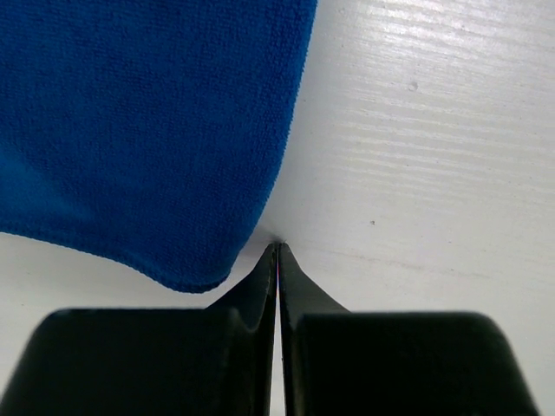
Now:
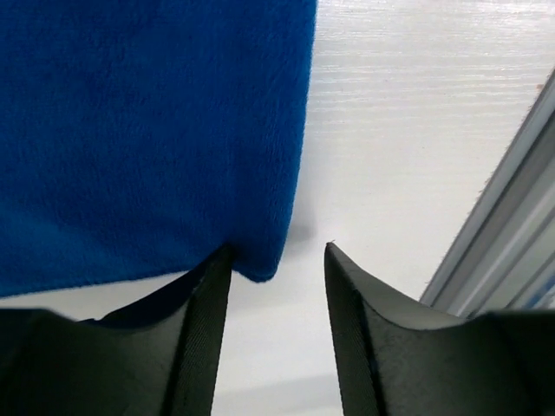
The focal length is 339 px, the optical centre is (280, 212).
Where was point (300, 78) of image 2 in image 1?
moved
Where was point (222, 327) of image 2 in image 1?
on the gripper
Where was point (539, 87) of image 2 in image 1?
out of view
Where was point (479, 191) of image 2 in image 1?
out of view
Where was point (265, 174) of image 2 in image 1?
moved
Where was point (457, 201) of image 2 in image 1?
out of view
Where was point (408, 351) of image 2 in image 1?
on the gripper
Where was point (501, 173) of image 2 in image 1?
out of view
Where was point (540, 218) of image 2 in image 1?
out of view
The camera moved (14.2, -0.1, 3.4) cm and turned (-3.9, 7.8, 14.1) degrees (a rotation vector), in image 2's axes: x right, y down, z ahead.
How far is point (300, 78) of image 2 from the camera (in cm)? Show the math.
Same point in image 1: it moved, so can't triangulate
Depth ~ 10.5 cm
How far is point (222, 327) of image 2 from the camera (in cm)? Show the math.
Same point in image 1: it moves with the camera, so can't triangulate
Depth ~ 12.6 cm
